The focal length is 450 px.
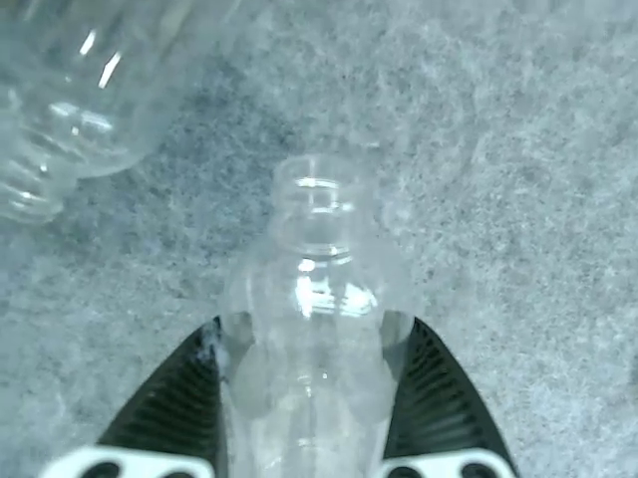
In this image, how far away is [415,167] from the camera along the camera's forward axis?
0.144 m

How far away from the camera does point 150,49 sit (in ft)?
0.416

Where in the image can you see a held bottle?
(314, 289)

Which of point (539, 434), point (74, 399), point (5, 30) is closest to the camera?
point (5, 30)

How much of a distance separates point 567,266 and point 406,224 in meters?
0.061

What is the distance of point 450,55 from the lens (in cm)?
13.9

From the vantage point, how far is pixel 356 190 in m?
0.136

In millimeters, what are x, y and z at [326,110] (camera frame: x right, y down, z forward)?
(-1, -39, 137)

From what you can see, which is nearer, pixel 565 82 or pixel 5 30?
pixel 5 30

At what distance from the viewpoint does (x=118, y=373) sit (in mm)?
144

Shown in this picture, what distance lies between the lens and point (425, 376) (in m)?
0.100

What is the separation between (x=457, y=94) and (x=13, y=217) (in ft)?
0.452

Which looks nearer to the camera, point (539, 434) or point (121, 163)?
point (121, 163)

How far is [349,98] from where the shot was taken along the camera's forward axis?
137 mm

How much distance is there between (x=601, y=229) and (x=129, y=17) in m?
0.164

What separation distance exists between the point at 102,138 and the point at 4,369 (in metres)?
0.079

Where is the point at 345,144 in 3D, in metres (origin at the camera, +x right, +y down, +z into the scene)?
(0.004, -0.029, 0.139)

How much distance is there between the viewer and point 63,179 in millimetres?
131
